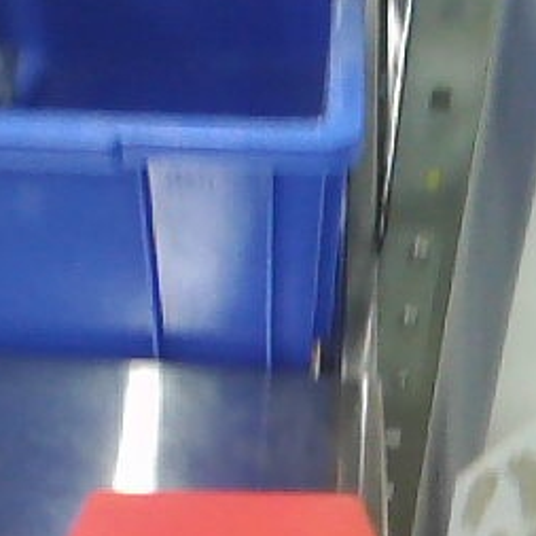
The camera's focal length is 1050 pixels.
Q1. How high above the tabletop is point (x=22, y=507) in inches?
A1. 0

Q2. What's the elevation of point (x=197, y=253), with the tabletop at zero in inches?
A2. 3

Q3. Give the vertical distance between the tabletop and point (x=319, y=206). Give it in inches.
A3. 4

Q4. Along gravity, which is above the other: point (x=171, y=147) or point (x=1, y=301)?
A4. point (x=171, y=147)

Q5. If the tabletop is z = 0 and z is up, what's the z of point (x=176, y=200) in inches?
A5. 4

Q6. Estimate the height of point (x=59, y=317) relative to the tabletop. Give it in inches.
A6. 1

